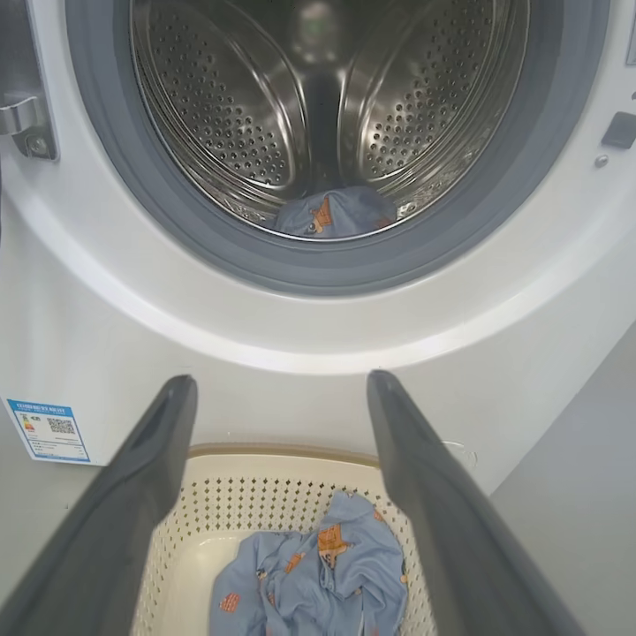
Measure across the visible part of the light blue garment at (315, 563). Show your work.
True span ≈ 17.6 cm
Endpoints: (230, 563), (402, 563)
Span in the image = 402 - 230 = 172 px
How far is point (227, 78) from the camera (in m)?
0.604
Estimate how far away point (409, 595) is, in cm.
41.9
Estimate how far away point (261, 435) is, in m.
0.476
